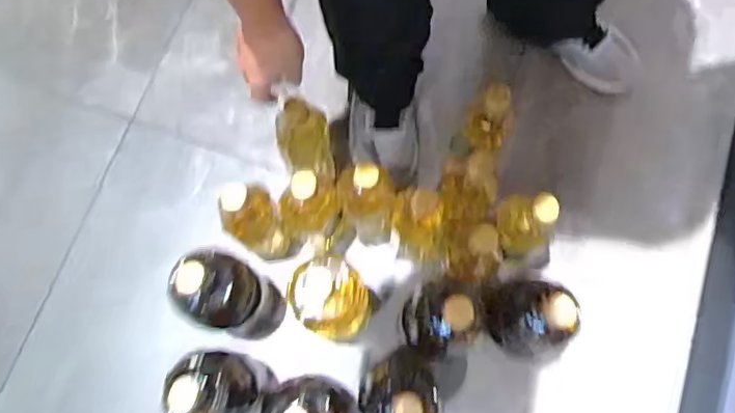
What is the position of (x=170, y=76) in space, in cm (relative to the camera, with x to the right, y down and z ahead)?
(-35.1, -23.3, 107.2)

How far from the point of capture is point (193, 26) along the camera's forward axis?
42.80 inches

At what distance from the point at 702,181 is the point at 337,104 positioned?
0.639 metres

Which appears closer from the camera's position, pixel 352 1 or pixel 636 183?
pixel 352 1

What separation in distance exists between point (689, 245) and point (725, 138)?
0.692ft

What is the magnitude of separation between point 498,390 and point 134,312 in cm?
60.3

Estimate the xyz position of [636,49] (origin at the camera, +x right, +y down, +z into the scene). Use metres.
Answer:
(0.476, -0.278, 1.061)

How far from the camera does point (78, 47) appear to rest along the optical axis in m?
1.077

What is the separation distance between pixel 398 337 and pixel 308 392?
0.238 m

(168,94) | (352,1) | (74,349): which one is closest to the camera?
(352,1)

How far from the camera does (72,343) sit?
959mm

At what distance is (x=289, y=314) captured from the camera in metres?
1.034

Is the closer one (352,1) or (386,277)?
(352,1)

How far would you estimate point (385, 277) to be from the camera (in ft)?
3.244

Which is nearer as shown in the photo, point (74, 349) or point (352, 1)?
point (352, 1)

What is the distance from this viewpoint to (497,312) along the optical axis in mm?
772

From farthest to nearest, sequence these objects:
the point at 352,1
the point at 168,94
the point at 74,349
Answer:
the point at 168,94
the point at 74,349
the point at 352,1

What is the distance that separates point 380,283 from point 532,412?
0.310m

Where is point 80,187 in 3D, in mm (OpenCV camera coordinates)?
(-489, -33, 1024)

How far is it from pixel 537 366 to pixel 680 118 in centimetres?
50.4

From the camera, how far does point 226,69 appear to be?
107.8 cm

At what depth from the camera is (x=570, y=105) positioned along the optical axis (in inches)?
41.82

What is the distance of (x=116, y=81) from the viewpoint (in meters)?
1.058
